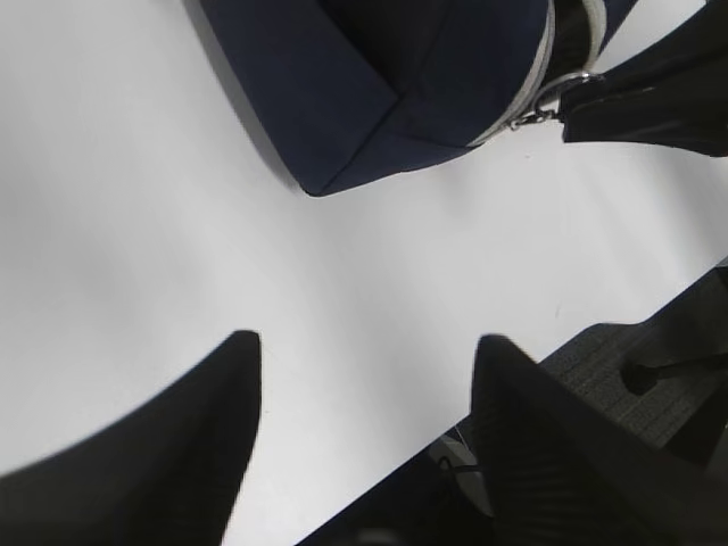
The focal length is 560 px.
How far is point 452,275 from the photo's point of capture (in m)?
0.40

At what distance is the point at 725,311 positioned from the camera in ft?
4.92

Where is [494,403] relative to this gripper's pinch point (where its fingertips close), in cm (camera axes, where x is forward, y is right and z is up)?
(-1.5, 2.2, 0.4)

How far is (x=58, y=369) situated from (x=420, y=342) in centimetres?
22.1

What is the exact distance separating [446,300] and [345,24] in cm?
21.1

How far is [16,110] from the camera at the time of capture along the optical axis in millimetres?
324

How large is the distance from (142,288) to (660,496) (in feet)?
1.03

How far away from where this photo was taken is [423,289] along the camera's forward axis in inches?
15.43

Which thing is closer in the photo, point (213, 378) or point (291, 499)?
point (213, 378)

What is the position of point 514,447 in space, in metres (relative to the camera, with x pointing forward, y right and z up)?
(0.096, 0.026, -0.033)

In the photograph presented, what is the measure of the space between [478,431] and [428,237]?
0.29 m

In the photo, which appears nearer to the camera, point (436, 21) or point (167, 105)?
point (436, 21)

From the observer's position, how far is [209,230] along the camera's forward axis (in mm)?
349

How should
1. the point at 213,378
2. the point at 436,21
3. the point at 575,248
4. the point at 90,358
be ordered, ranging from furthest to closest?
the point at 575,248
the point at 90,358
the point at 436,21
the point at 213,378

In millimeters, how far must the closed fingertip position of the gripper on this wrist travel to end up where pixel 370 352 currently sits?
254

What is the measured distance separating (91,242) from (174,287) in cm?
5.3

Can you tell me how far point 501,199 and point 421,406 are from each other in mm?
164

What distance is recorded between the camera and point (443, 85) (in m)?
0.23

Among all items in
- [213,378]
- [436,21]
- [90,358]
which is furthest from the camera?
[90,358]

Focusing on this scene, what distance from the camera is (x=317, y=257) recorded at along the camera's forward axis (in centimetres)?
37.0

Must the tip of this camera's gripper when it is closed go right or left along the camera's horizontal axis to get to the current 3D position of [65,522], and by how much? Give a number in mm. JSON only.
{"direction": "left", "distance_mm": 30}

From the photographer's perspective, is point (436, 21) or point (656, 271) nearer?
point (436, 21)

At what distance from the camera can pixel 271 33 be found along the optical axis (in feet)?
0.94

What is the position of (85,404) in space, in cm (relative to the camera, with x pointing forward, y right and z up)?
(31.7, -15.6, -8.4)

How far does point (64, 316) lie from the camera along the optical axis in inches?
12.52

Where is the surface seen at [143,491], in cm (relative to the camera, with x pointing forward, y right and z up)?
(6.1, -2.4, -2.6)

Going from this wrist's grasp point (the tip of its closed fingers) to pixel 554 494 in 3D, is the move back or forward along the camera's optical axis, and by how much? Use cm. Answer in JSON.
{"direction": "back", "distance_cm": 4.2}
